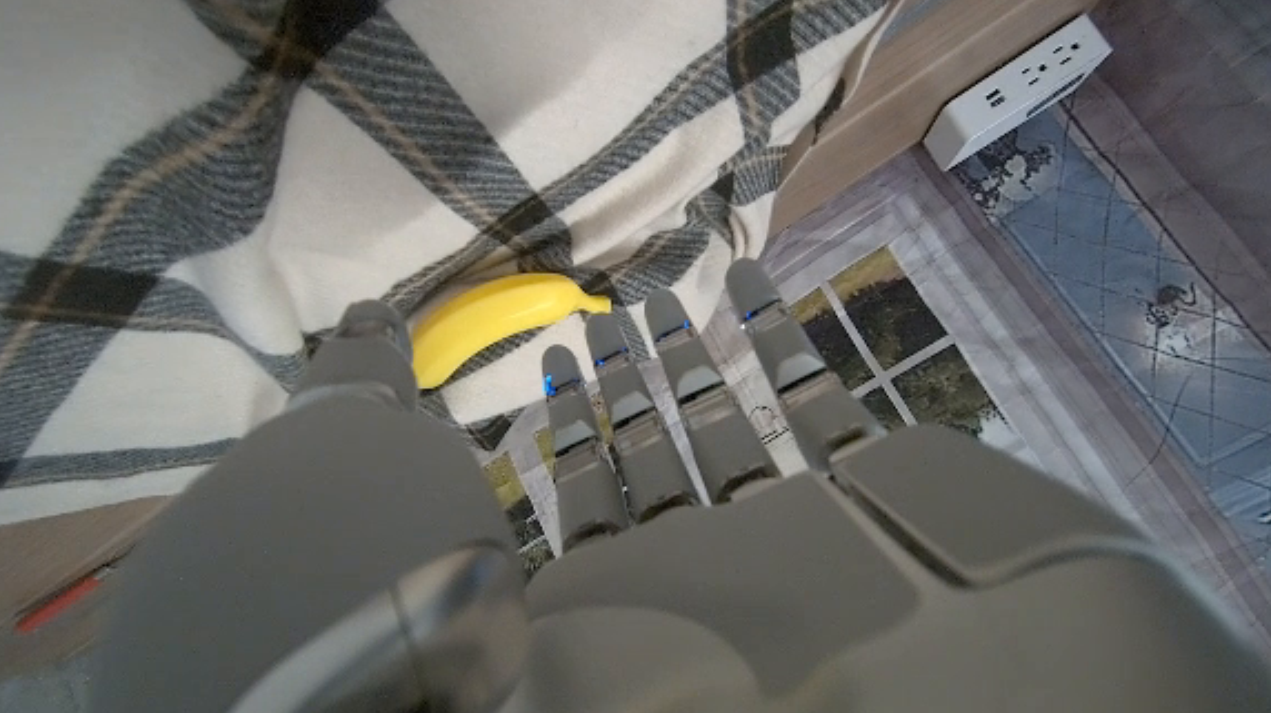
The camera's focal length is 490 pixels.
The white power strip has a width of 0.06 meters.
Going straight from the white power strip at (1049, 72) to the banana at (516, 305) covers 0.57 meters.
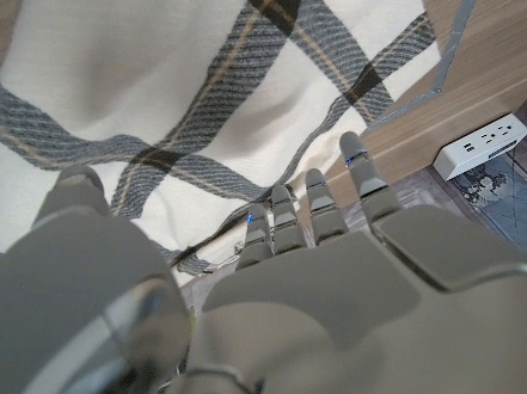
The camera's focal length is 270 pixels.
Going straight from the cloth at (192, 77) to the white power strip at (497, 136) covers 0.59 meters.
